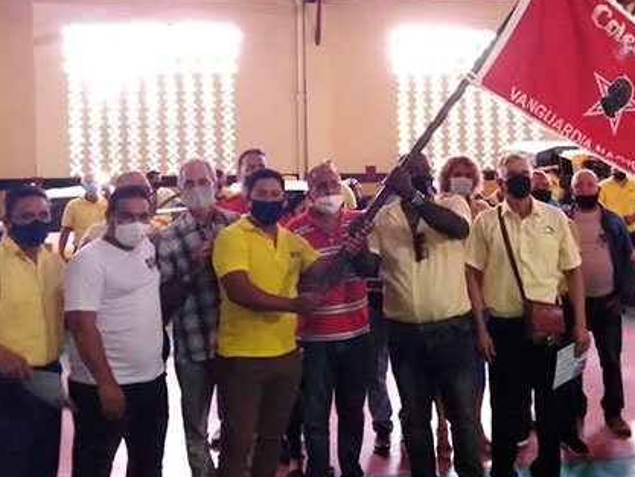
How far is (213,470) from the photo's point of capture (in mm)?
4136

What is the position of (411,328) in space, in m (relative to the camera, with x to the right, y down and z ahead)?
(0.43, 0.41, 3.84)

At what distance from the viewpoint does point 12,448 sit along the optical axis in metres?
3.35

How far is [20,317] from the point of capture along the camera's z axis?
3.34 m

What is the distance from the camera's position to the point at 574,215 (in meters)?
5.48

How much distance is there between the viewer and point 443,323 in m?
3.81

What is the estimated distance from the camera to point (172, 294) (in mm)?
3720

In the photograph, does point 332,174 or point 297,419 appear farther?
point 297,419

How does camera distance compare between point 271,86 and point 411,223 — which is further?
point 271,86

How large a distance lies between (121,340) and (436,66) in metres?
12.7

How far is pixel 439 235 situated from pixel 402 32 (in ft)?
39.1

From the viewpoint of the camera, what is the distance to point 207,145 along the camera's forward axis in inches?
593

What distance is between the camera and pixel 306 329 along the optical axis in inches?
162

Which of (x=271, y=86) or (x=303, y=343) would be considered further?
(x=271, y=86)

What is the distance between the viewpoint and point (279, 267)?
3596 mm

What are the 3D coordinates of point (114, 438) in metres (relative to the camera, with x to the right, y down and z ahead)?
(-0.81, 0.81, 3.52)

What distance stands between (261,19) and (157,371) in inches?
477

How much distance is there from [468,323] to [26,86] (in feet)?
40.5

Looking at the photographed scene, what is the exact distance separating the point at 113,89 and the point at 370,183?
4597mm

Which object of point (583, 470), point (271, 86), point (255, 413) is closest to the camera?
point (255, 413)

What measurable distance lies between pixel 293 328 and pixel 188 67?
11956 millimetres

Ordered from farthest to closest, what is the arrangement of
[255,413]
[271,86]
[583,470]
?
[271,86] → [583,470] → [255,413]

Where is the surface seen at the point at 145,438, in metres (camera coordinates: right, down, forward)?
(-0.71, 0.83, 3.62)
